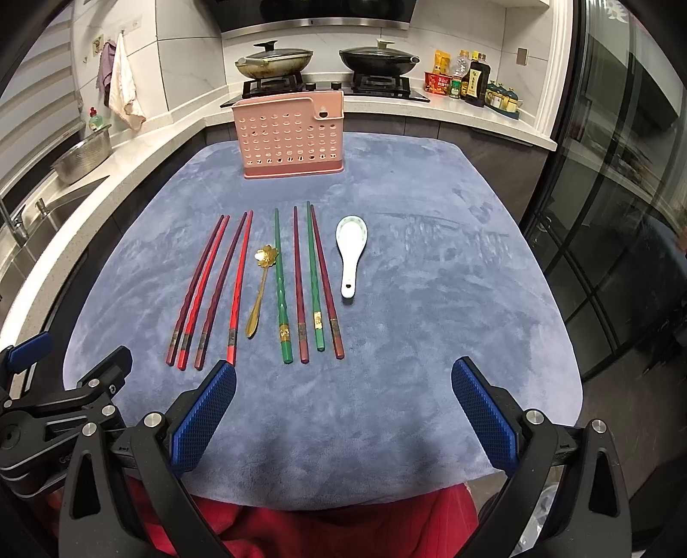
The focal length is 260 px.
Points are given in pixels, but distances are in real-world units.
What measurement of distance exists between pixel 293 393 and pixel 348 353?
0.06m

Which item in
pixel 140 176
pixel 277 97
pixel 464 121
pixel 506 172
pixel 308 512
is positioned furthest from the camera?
pixel 506 172

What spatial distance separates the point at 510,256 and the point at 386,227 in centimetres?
18.5

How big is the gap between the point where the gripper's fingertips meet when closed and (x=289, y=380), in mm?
114

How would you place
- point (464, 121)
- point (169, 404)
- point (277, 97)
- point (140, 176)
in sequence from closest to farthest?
point (169, 404) < point (277, 97) < point (140, 176) < point (464, 121)

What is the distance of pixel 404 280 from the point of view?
0.962ft

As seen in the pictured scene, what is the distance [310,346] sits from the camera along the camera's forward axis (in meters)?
0.24

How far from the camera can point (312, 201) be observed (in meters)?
0.39

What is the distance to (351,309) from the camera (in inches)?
10.61

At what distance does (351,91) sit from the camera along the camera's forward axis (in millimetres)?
773

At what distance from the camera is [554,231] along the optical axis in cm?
86.5

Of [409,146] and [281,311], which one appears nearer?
[281,311]

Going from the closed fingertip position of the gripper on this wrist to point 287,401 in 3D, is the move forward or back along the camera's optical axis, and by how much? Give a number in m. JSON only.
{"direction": "forward", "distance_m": 0.081}

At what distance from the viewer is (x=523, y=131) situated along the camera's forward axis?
682mm

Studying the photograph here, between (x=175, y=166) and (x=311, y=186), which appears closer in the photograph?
(x=311, y=186)

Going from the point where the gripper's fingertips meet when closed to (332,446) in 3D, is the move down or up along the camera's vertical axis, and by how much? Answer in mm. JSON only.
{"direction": "down", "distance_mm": 89}

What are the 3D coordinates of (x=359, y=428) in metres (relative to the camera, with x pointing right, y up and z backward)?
(0.012, -0.114, -0.196)

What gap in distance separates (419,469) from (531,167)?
113.6cm

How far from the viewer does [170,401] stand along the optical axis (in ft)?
0.66

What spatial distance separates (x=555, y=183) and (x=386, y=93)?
0.84 metres

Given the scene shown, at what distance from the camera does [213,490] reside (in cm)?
15.3

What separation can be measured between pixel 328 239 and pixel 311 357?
0.527ft

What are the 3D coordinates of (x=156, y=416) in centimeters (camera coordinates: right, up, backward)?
(-6.3, -4.3, -6.5)

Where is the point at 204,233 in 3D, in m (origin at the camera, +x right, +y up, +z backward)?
(-0.206, 0.081, -0.345)

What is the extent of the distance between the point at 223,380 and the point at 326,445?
12.9cm

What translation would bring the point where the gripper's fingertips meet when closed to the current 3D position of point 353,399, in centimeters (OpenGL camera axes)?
(0.6, -5.7, -8.2)

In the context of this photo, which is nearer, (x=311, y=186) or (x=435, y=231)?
(x=435, y=231)
